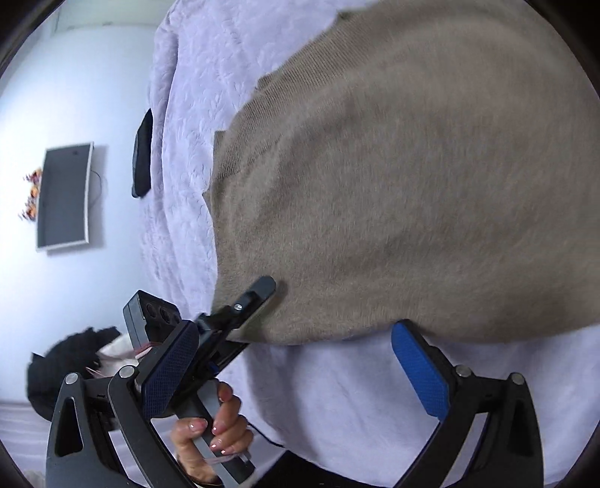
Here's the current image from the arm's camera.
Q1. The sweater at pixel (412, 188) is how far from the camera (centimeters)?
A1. 12.2 cm

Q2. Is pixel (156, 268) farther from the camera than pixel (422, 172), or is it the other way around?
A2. Pixel (156, 268)

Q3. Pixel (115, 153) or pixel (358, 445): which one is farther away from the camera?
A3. Pixel (115, 153)

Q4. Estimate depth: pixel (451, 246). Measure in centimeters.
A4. 11.3 cm

